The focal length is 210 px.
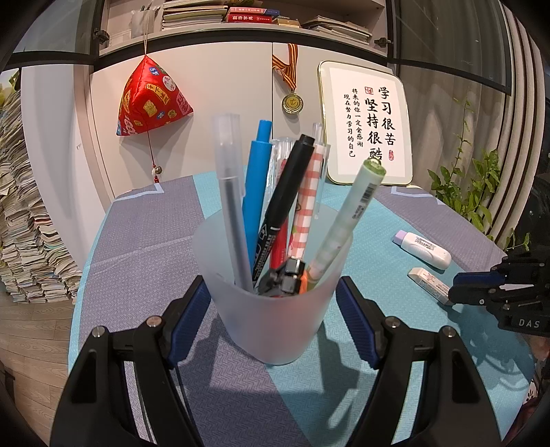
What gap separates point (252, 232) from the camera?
0.104 metres

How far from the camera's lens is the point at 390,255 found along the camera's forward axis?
0.698 ft

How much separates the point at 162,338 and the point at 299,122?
0.662 m

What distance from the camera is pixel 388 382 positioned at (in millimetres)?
44

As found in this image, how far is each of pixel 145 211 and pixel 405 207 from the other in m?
0.411

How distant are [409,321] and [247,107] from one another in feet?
1.952

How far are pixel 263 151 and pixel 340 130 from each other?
11.59 inches

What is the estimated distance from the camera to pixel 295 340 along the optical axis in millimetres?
104

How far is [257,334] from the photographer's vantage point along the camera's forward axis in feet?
0.322

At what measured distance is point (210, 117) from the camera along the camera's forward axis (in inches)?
19.72

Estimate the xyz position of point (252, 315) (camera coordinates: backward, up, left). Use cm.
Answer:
(-8.7, -4.0, 1.1)

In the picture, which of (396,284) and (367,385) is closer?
(367,385)

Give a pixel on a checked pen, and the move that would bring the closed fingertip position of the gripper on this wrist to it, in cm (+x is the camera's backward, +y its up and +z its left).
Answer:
[305, 209], offset (2.3, 4.2, -1.5)

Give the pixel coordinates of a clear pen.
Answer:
[230, 192]

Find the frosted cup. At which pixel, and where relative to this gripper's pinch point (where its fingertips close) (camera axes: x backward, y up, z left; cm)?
[271, 303], offset (5.2, 0.4, 0.2)

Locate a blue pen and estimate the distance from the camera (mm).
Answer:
(256,185), 95 mm

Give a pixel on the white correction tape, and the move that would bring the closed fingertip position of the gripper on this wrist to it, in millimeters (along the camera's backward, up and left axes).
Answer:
(422, 248), offset (-67, 8, -168)

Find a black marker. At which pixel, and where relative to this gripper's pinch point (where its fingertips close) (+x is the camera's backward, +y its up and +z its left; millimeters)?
(283, 203), offset (32, 45, -4)

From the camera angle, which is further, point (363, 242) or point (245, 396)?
point (363, 242)

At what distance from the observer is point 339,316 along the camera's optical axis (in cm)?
15.7

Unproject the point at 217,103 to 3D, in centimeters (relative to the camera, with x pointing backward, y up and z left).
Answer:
(-48.4, 32.4, 15.9)

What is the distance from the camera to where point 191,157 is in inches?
21.47

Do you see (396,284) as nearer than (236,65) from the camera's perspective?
Yes
